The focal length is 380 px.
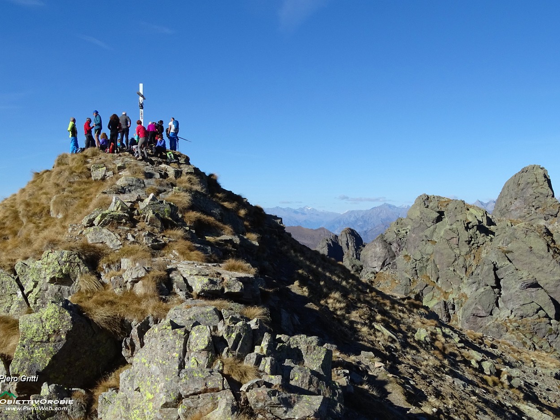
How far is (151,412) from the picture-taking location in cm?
917

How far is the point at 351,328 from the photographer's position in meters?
22.2

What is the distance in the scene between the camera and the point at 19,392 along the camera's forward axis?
10670 mm

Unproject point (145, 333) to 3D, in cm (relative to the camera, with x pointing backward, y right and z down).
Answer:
(-1234, -445, 407)

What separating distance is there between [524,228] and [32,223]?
7442cm

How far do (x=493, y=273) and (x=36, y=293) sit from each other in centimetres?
6695

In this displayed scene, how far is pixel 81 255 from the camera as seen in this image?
50.7ft

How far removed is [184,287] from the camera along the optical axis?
1456 centimetres

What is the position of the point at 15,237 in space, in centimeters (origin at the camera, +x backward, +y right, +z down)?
(-2495, -1766, 181)

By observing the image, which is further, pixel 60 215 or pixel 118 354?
pixel 60 215

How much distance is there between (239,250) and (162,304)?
32.5 ft

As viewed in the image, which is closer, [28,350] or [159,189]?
[28,350]

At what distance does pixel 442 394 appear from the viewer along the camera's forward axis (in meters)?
17.0

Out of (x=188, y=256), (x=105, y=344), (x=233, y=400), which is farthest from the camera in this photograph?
(x=188, y=256)

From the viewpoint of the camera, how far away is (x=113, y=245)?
17.0 meters

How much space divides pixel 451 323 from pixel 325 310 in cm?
5843

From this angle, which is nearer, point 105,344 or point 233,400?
point 233,400

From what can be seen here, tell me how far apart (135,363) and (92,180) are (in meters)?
20.5

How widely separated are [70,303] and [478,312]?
203 ft

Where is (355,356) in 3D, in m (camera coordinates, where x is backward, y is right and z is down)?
(-18.13, 3.65, 7.06)

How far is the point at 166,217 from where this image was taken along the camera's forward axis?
2024 centimetres

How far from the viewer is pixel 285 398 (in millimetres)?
8914

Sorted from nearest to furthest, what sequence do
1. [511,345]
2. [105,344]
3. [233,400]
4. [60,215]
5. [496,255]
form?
[233,400], [105,344], [60,215], [511,345], [496,255]
